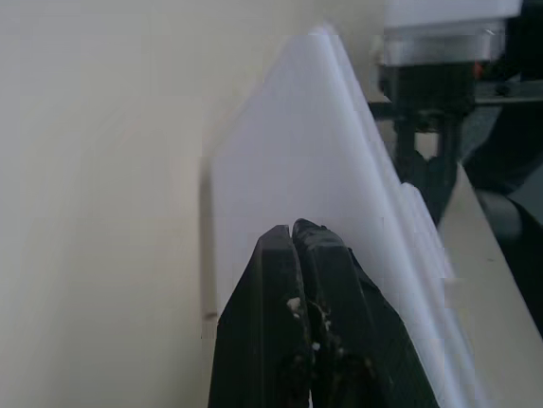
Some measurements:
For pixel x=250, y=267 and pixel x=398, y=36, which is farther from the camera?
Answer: Pixel x=398, y=36.
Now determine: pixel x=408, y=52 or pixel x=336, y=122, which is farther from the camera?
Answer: Pixel x=408, y=52.
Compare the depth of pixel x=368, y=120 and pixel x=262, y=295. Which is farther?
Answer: Pixel x=368, y=120.
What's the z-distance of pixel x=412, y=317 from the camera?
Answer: Roughly 79 millimeters.
